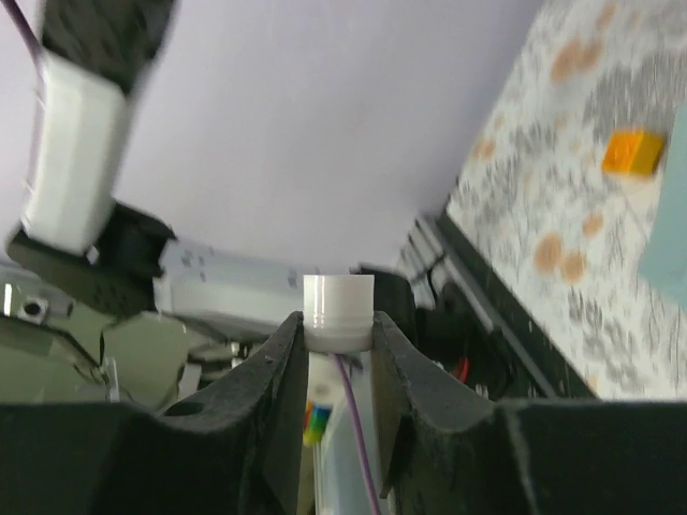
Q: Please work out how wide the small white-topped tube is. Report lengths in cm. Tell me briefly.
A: Around 2 cm across.
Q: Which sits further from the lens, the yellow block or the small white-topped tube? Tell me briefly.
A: That's the yellow block.
